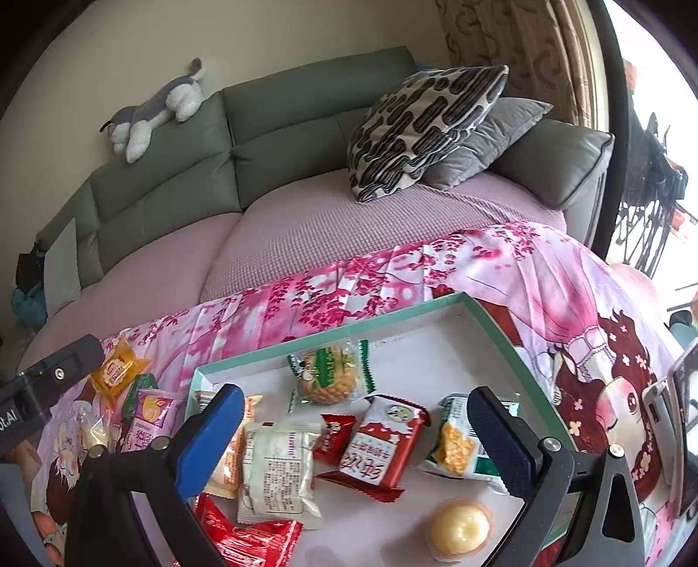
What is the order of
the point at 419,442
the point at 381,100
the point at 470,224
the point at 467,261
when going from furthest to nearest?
the point at 381,100, the point at 470,224, the point at 467,261, the point at 419,442

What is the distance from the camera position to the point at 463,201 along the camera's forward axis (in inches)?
17.81

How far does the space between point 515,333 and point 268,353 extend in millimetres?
248

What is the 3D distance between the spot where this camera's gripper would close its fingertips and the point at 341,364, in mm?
98

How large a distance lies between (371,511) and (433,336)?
16.9 centimetres

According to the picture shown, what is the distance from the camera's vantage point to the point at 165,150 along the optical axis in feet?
2.369

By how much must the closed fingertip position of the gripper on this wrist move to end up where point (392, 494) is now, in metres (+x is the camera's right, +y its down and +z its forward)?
(0.023, 0.082, 0.010)

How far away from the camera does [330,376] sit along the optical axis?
0.218 meters

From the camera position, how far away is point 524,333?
0.230 m

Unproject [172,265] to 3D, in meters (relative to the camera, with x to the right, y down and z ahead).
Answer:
(-0.467, -0.110, 0.572)

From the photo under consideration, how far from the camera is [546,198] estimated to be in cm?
43.2

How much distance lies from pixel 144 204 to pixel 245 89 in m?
0.601

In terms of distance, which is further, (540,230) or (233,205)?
(233,205)

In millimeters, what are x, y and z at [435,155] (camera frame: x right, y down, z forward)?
(159, -297, 446)

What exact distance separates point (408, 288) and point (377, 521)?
0.248 m

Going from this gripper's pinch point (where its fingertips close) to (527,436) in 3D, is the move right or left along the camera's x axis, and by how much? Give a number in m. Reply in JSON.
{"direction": "right", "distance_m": 0.053}

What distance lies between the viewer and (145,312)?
0.441 metres

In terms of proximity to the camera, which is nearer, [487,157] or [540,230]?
[540,230]

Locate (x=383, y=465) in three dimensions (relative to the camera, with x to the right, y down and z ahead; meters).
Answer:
(0.019, 0.102, 0.153)

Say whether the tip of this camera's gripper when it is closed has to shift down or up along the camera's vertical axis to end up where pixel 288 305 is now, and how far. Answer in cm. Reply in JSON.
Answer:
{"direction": "up", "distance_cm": 4.0}

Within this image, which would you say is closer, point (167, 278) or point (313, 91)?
point (167, 278)

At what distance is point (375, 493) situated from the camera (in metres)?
0.139

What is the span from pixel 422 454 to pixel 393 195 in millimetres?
462

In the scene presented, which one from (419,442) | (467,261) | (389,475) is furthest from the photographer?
(467,261)

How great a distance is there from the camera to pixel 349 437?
7.09 inches

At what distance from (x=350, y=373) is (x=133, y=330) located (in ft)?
1.463

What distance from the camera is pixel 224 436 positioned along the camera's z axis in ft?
0.272
